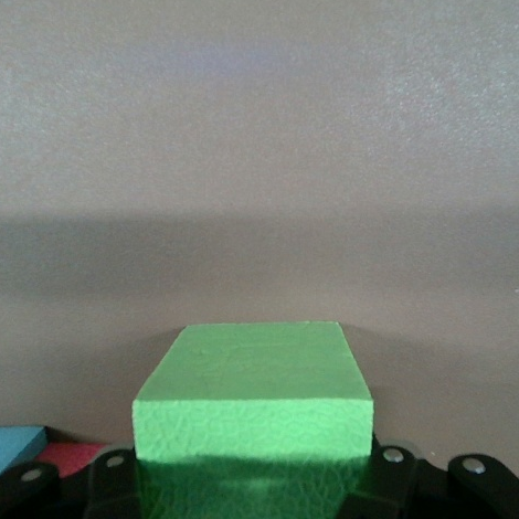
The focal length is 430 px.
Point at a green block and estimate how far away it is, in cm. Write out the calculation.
Pixel: (253, 413)
Opposite edges: (133, 420), (371, 420)
Size in pixels = 371 − 133 = 238 px
Actual size ≈ 6.1 cm
Distance = focal length × actual size ÷ size in pixels = 430 × 6.1 ÷ 238 = 11.0 cm
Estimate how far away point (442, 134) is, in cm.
15.2
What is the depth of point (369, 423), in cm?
11.1
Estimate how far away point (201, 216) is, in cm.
15.8
